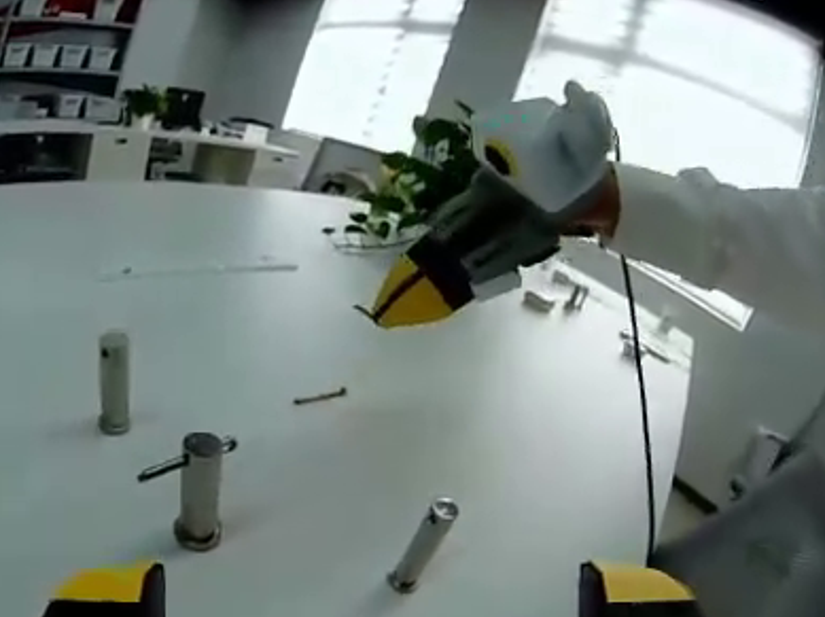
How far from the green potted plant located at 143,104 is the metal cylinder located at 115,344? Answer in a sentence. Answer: The real-world distance between the metal cylinder located at 115,344 and the green potted plant located at 143,104 is approximately 329.5 cm.
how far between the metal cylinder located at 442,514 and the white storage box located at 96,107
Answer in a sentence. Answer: The distance separating the metal cylinder located at 442,514 and the white storage box located at 96,107 is roughly 526.7 cm.
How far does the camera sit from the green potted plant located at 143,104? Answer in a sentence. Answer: The green potted plant located at 143,104 appears at a camera distance of 250.5 cm.
